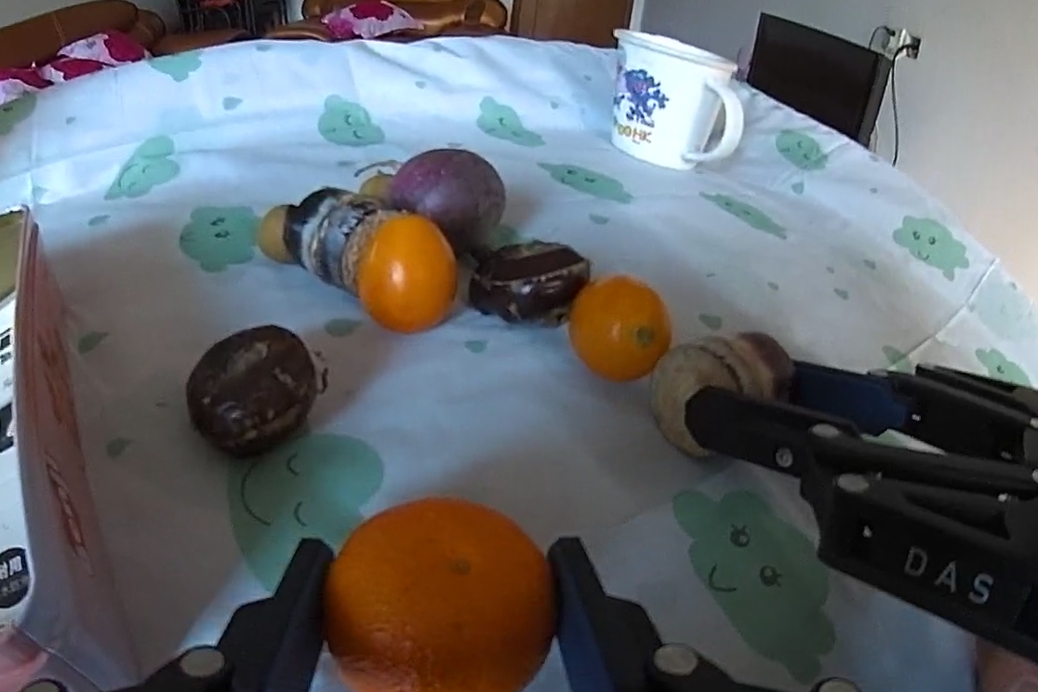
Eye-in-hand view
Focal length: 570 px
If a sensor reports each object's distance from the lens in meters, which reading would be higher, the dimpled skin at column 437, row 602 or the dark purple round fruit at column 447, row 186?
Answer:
the dark purple round fruit
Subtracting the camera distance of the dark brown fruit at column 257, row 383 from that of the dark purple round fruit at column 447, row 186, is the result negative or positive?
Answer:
positive
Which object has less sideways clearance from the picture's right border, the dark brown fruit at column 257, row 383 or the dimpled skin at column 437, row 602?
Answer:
the dimpled skin
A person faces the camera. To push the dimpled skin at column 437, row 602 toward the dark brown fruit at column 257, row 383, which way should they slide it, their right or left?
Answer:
right
